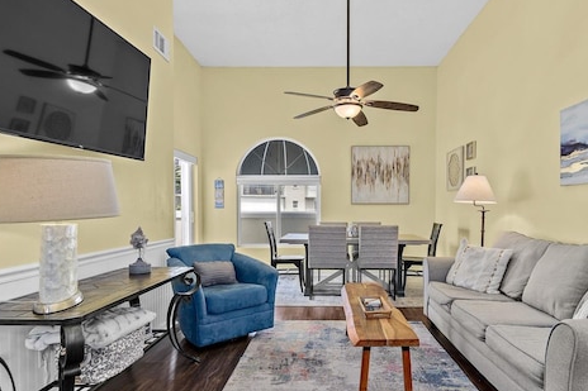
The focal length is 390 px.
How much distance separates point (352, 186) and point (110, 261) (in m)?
4.53

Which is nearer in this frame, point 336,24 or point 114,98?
point 114,98

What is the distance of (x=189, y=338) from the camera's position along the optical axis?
330 cm

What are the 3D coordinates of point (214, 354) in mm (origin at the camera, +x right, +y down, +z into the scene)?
(-640, 1311, 3147)

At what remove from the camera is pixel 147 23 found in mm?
3657

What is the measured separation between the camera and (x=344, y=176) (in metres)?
6.75

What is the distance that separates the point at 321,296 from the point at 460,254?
204cm

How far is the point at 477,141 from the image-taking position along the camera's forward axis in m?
4.98

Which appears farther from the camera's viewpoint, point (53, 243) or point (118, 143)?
point (118, 143)

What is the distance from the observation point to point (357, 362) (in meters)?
2.88

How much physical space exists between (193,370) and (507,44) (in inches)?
176

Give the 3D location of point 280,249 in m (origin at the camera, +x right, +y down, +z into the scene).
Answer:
(-0.22, 1.00, 7.03)

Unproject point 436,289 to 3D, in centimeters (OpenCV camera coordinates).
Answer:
(133, 88, 346)

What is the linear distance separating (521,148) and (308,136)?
144 inches

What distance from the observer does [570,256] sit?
2531 millimetres

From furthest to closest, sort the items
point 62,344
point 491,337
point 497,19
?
point 497,19 > point 491,337 > point 62,344

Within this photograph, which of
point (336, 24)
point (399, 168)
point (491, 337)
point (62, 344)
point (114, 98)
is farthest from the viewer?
point (399, 168)

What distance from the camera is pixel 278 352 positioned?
3145 mm

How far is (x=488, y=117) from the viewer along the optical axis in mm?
4658

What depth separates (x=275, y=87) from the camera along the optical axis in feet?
22.7

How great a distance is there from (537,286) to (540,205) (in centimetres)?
109

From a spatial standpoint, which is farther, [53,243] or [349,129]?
[349,129]

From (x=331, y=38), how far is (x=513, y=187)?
3332mm
